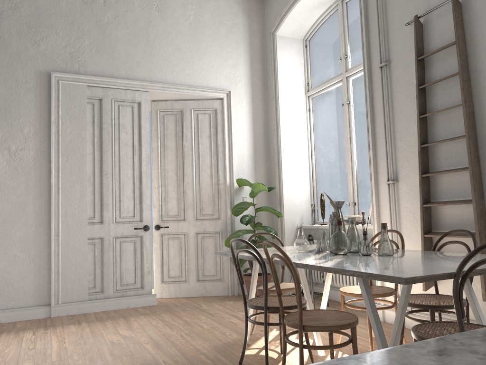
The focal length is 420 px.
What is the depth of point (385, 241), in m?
2.704
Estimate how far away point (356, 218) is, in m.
5.109
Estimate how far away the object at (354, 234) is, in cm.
305.4
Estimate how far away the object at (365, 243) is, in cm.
281.5
